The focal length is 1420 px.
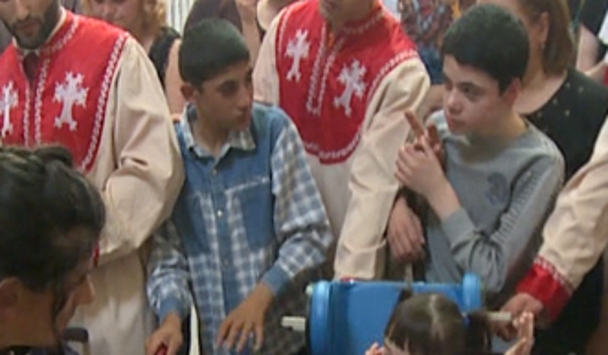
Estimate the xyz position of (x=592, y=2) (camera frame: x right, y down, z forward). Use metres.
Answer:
(0.97, -0.59, 4.78)

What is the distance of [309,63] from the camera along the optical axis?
353 cm

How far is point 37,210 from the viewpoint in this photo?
1737 millimetres

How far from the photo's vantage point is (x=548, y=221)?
2950 mm

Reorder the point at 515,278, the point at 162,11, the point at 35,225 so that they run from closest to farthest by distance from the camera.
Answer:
the point at 35,225 < the point at 515,278 < the point at 162,11

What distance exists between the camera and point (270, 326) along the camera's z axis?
3.12 meters

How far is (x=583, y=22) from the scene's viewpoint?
4.83 meters

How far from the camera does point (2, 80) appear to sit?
10.9 feet

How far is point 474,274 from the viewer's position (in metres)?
2.83

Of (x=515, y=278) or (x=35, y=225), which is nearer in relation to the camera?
(x=35, y=225)

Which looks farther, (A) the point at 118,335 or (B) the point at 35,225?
(A) the point at 118,335

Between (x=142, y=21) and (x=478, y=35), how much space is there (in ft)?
4.69

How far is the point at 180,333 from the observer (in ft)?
10.00

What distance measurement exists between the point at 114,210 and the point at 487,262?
2.65 feet

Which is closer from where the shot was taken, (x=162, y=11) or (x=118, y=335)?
(x=118, y=335)

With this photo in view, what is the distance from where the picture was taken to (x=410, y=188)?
3121 millimetres

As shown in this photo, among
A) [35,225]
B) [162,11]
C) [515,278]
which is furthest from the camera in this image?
[162,11]

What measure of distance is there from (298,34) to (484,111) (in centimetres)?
75

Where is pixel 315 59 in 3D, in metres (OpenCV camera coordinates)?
(0.03, -0.29, 3.52)

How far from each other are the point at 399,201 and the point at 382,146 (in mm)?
199

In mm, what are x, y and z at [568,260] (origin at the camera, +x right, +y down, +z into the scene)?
(535, 167, 2875)

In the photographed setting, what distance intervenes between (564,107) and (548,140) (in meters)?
0.29

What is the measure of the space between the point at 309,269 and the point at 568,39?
2.76 ft
